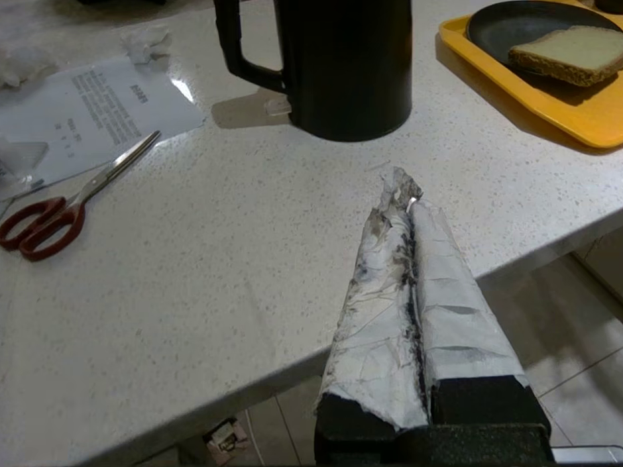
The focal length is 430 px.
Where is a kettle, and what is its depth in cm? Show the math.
Pixel: (342, 79)
Edge pixels: (228, 67), (411, 67)
Apparent size = 411 - 228 = 183 px
Physical size ≈ 17.4 cm
Distance from the camera = focal length × physical size / apparent size = 430 × 17.4 / 183 = 40.9 cm
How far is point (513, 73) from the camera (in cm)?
47.2
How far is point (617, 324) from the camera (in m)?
1.209
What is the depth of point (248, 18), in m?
0.635
